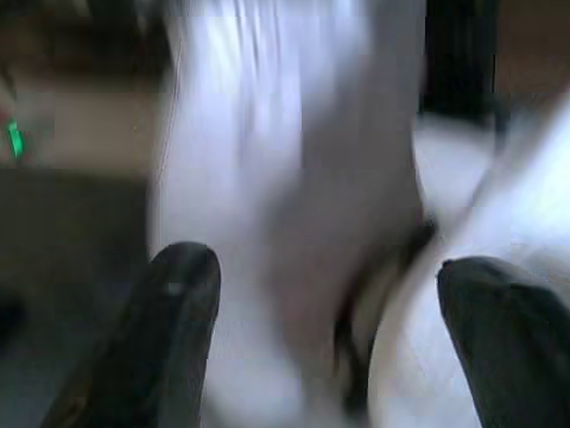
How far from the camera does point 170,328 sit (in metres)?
0.067

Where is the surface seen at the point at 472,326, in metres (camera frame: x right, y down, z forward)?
(0.034, 0.020, 0.086)

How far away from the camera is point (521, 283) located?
83 millimetres

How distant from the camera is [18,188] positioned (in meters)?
0.883

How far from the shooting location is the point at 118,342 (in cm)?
6.5

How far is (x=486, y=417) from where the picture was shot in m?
0.085

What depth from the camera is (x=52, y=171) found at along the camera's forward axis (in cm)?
88.5

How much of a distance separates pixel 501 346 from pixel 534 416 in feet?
0.036

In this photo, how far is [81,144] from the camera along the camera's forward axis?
0.895 meters

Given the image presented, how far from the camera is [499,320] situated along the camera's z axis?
0.075 m

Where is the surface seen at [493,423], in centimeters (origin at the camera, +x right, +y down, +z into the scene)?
(3.6, 3.6, 8.1)

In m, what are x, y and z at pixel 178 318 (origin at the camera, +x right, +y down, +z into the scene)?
(-0.015, 0.015, 0.069)

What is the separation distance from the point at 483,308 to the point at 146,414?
56 mm

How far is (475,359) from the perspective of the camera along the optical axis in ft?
0.285

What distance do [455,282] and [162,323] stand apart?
0.059 metres
